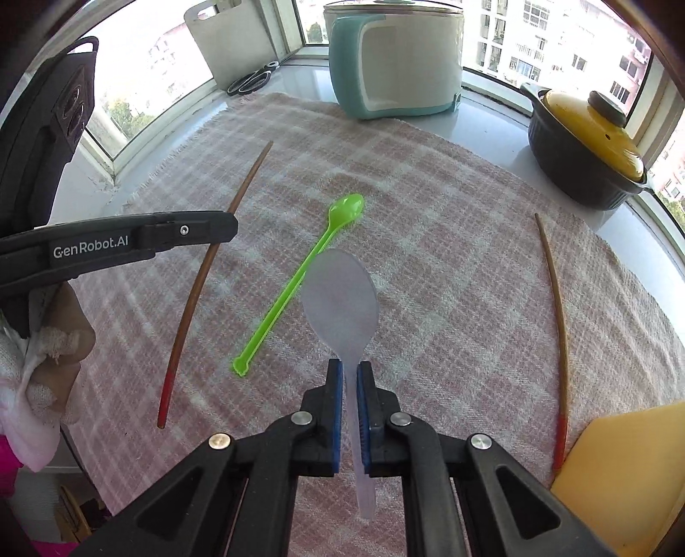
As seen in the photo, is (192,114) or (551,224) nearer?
(551,224)

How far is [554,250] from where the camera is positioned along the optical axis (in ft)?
0.578

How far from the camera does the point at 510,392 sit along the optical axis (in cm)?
14.7

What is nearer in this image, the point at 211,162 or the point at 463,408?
the point at 463,408

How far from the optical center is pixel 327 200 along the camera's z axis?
0.219 meters

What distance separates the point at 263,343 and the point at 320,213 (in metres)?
0.116

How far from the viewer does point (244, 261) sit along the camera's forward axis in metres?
0.208

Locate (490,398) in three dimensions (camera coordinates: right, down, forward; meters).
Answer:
(0.098, 0.067, 0.148)

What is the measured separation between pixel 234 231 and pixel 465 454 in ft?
0.522

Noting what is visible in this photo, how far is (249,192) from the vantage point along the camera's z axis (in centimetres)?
23.8

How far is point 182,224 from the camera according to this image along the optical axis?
11.1 cm

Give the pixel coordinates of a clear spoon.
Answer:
(341, 296)

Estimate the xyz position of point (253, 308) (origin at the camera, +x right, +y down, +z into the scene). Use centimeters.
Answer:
(-7.0, 0.8, 19.3)

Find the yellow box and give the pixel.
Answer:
(621, 480)

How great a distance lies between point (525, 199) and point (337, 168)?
0.188 m

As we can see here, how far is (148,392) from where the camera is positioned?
0.178 metres

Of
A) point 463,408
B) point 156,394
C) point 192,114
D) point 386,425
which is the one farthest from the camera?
point 192,114

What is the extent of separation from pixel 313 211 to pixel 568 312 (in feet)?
0.770

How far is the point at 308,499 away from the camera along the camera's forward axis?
0.139 meters
